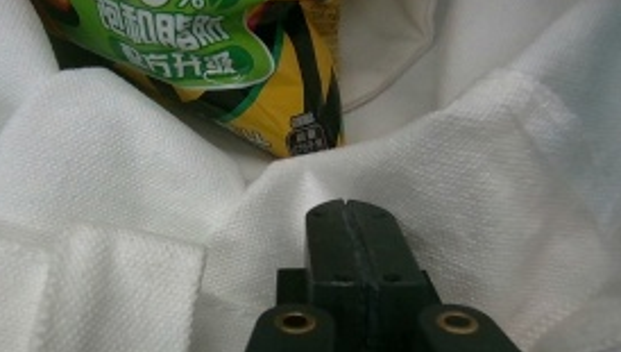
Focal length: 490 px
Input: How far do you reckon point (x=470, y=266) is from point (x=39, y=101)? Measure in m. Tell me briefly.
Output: Close to 0.105 m.
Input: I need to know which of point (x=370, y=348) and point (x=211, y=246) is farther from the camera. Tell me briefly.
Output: Point (x=211, y=246) is deeper.
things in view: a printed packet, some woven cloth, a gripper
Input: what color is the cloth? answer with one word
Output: white
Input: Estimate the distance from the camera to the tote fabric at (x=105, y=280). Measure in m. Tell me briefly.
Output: It's 0.098 m away.
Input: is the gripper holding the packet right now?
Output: no, the gripper isn't holding the packet.
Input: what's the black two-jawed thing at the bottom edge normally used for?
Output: gripping and picking things up
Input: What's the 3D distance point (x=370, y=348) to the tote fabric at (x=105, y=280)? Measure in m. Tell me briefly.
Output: roughly 0.056 m
